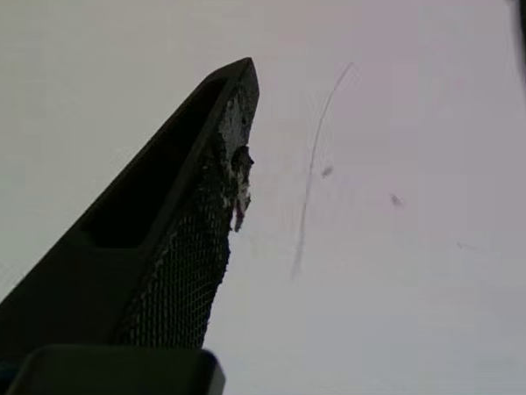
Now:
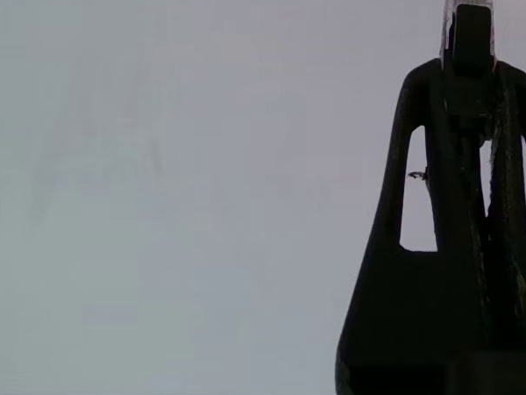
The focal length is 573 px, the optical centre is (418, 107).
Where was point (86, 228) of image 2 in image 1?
[345, 274]
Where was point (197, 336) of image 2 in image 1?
[466, 380]
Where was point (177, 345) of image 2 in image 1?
[448, 390]
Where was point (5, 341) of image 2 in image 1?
[295, 391]
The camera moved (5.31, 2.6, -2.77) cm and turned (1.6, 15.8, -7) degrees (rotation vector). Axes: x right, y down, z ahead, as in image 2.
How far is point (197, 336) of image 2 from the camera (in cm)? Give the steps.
Same point in image 1: (466, 380)
Lens distortion: small
With the camera's turn undone = (466, 380) rotated by (-1.6, -15.8, 7) degrees = (270, 401)
Shift in x = 270 - 197 = 73 px
Pixels from centre = 270 - 418 = -148 px
Depth = (focal length * move right - pixels from centre * move ahead) / shift = (573 * 5.31 - (-148) * (-2.77)) / 73 = (3042.63 - 409.96) / 73 = 2632.67 / 73 = 36.1 cm
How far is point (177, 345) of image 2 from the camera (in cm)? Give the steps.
Same point in image 1: (448, 390)
Lens distortion: small
With the camera's turn undone = (448, 390) rotated by (-1.6, -15.8, 7) degrees = (249, 412)
Shift in x = 249 - 177 = 72 px
Pixels from centre = 249 - 418 = -169 px
Depth = (focal length * move right - pixels from centre * move ahead) / shift = (573 * 5.31 - (-169) * (-2.77)) / 72 = (3042.63 - 468.13) / 72 = 2574.5 / 72 = 35.8 cm
